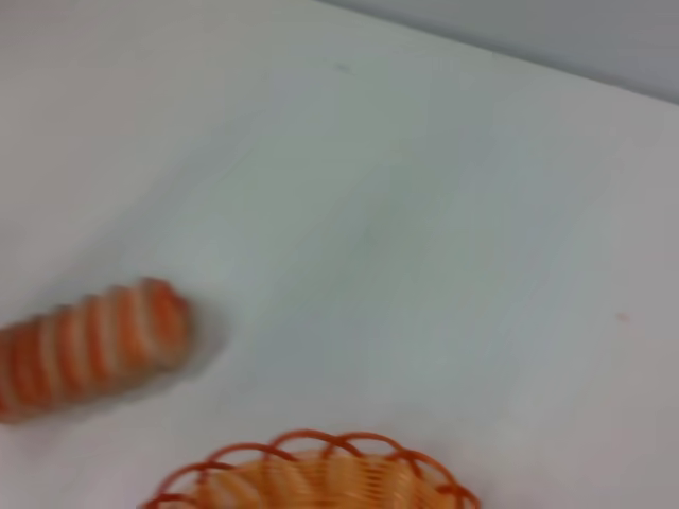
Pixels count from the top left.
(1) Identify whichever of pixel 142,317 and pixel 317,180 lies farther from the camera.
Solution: Pixel 317,180.
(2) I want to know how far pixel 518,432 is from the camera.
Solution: 312 millimetres.
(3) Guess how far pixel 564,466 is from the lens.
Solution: 299 millimetres.
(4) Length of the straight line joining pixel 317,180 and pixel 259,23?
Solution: 195 millimetres.
